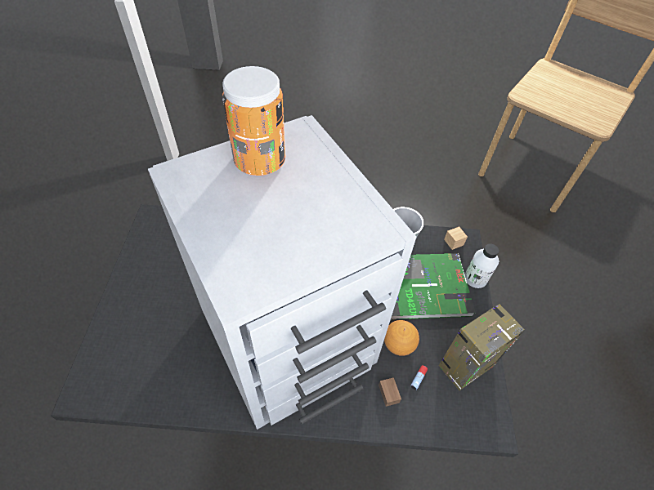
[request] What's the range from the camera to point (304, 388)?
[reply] Approximately 79.3 centimeters
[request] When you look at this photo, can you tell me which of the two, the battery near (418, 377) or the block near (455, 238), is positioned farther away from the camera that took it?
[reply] The block
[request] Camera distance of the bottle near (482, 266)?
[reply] Approximately 98.6 centimeters
